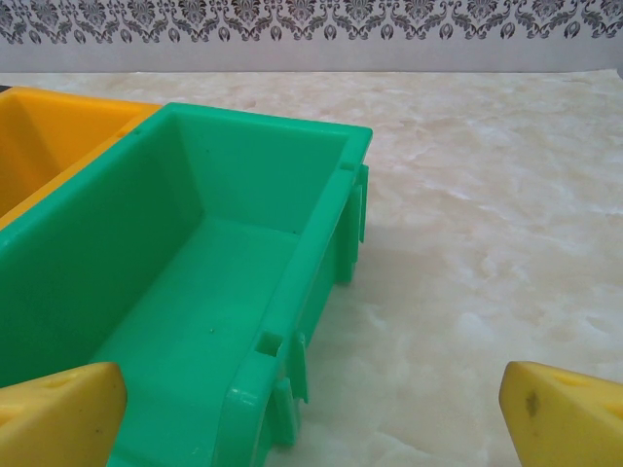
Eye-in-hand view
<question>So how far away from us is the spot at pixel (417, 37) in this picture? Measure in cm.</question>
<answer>40.0 cm.</answer>
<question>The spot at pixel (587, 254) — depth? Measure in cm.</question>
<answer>22.5 cm.</answer>
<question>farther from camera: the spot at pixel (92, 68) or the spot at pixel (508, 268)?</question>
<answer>The spot at pixel (92, 68).</answer>
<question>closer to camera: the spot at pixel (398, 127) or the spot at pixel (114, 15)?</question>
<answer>The spot at pixel (398, 127).</answer>
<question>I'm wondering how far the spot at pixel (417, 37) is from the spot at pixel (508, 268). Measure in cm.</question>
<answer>28.9 cm.</answer>
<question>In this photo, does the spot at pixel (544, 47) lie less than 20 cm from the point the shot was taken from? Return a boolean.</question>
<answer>False</answer>
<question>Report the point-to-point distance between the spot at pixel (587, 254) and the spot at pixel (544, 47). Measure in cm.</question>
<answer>27.3 cm.</answer>
